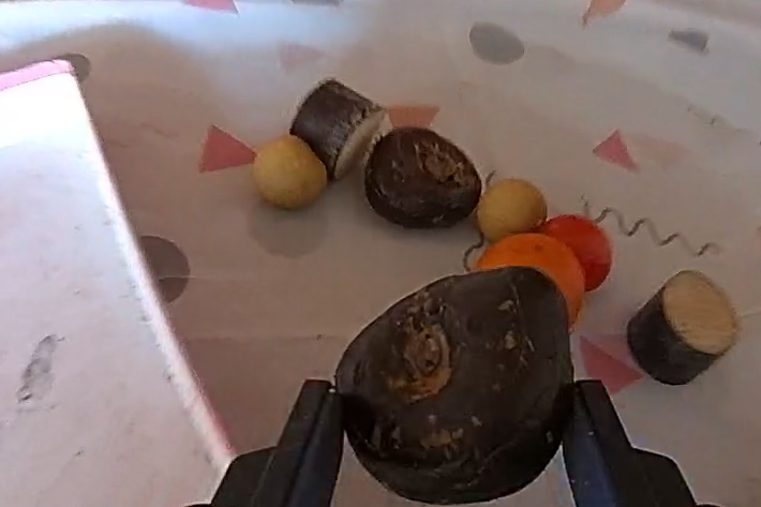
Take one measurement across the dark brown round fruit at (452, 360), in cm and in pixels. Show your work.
True size ≈ 4.1 cm
Opposite edges: (442, 279), (472, 503)
Size in pixels = √((472 - 442)² + (503 - 279)²) = 226 px
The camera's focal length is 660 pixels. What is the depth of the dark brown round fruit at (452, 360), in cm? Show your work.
Distance from the camera = focal length · true size / size in pixels = 660 · 4.1 / 226 = 12.0 cm
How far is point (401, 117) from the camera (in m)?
0.291
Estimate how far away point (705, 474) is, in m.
0.211
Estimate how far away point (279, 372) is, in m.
0.198
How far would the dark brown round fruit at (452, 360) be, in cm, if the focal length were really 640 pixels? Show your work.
Distance from the camera = focal length · true size / size in pixels = 640 · 4.1 / 226 = 11.6 cm
